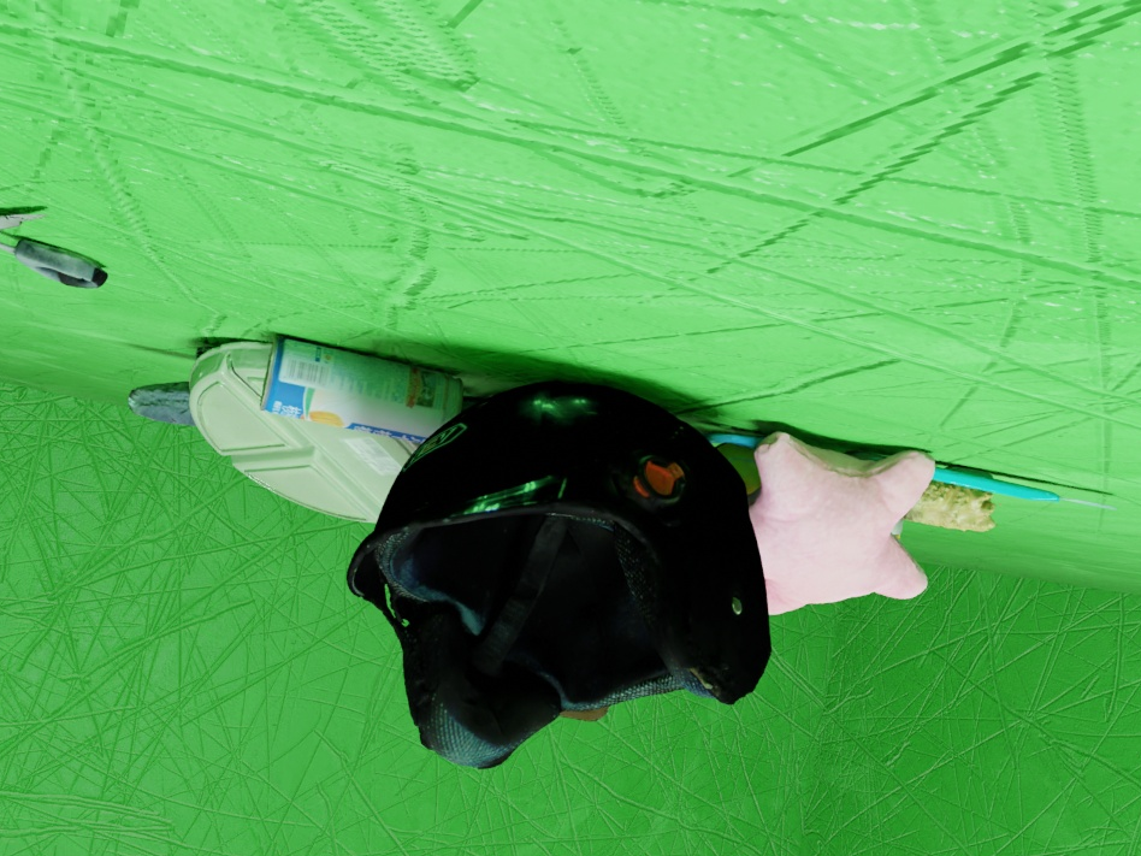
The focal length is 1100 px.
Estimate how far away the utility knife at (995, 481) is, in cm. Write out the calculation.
Opposite edges: (848, 454), (1113, 507)
Actual span across the line of sight: about 19.0 cm
Span in the image = sqrt((1113 - 848)^2 + (507 - 454)^2) = 270 px
Depth = focal length * actual span / span in the image = 1100 * 19.0 / 270 = 77.4 cm
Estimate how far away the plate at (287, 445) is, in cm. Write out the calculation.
Opposite edges: (193, 363), (383, 501)
Actual span across the line of sight: about 18.9 cm
Span in the image = sqrt((383 - 193)^2 + (501 - 363)^2) = 235 px
Depth = focal length * actual span / span in the image = 1100 * 18.9 / 235 = 88.5 cm
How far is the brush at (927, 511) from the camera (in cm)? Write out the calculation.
Opposite edges: (711, 443), (994, 511)
Actual span across the line of sight: about 21.8 cm
Span in the image = sqrt((994 - 711)^2 + (511 - 443)^2) = 291 px
Depth = focal length * actual span / span in the image = 1100 * 21.8 / 291 = 82.4 cm
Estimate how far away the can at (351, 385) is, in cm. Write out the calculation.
Opposite edges: (268, 370), (459, 413)
Actual span across the line of sight: about 13.6 cm
Span in the image = sqrt((459 - 268)^2 + (413 - 370)^2) = 196 px
Depth = focal length * actual span / span in the image = 1100 * 13.6 / 196 = 76.3 cm
